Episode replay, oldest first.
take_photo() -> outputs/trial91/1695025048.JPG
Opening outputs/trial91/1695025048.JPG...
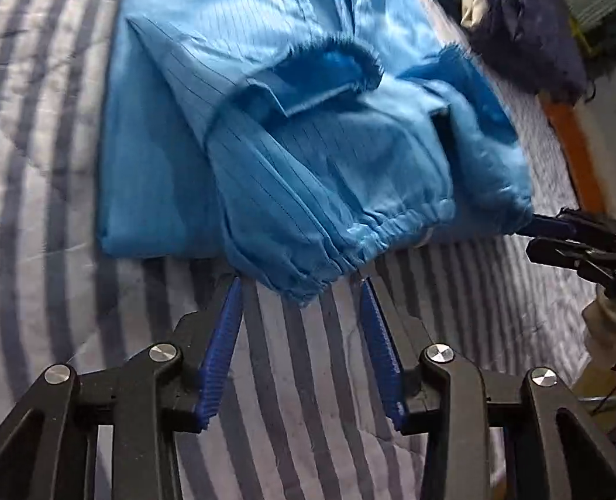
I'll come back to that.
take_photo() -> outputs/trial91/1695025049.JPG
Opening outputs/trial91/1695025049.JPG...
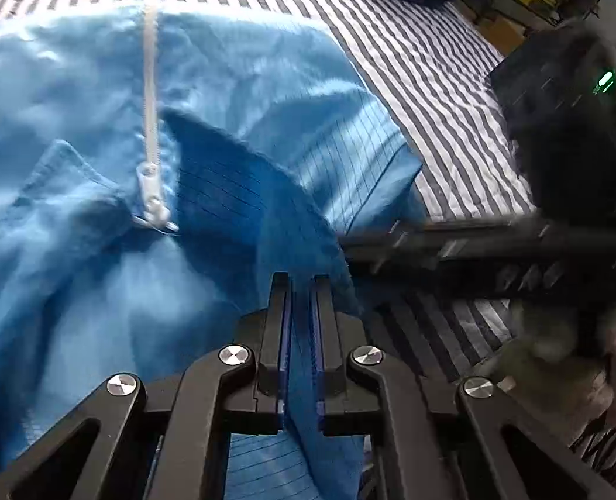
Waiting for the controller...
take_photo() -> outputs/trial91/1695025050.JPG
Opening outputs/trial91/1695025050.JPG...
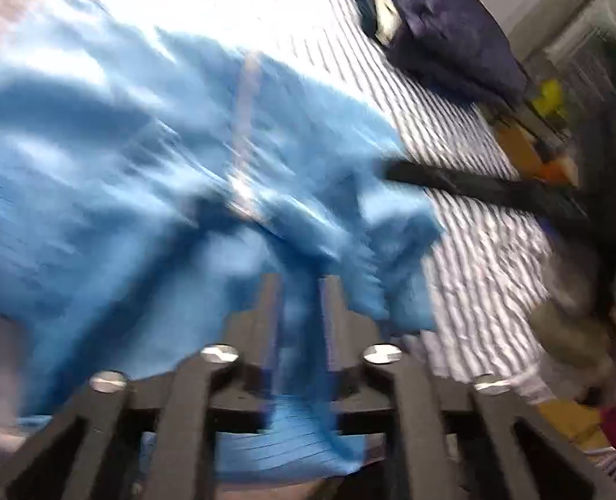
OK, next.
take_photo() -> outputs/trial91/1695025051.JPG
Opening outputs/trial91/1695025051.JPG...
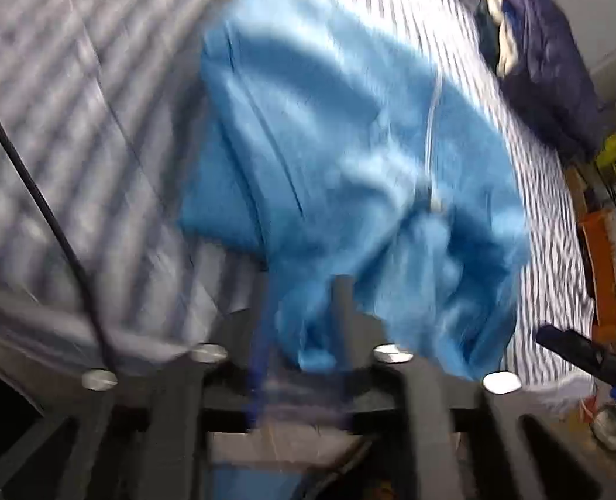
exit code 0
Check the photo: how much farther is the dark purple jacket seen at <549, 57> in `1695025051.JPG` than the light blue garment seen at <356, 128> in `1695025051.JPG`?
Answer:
By about 9.4 in.
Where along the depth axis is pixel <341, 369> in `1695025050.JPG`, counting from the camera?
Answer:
Its depth is about 3.1 in.
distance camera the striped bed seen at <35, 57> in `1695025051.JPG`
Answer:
5.8 in, roughly.
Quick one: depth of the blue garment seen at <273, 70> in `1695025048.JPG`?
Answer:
The camera is 5.4 in from the blue garment seen at <273, 70> in `1695025048.JPG`.
